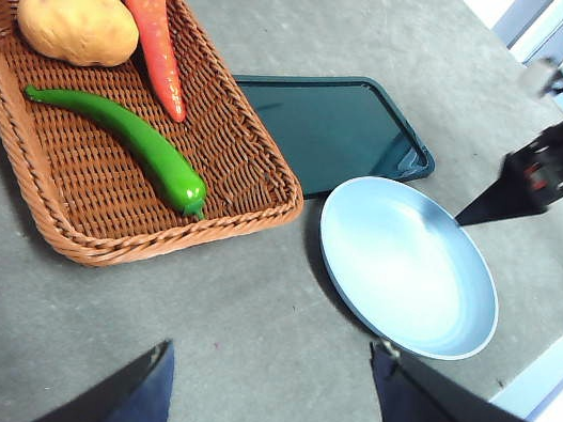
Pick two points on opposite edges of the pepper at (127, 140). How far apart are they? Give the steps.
True span ≈ 14.3 cm
Edges: (59, 88), (204, 198)
Span in the image = √((204 − 59)² + (198 − 88)²) = 182 px
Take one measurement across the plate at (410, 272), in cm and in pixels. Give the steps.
True span ≈ 19.1 cm
Edges: (332, 193), (484, 346)
Span in the image = √((484 − 332)² + (346 − 193)²) = 216 px
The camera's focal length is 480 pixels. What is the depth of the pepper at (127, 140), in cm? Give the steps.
Depth = focal length × true span / span in the image = 480 × 14.3 / 182 = 37.7 cm
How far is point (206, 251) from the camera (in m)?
0.39
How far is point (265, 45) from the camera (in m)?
0.59
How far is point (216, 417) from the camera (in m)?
0.32
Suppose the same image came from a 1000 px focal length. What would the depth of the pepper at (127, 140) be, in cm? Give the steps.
Depth = focal length × true span / span in the image = 1000 × 14.3 / 182 = 78.6 cm
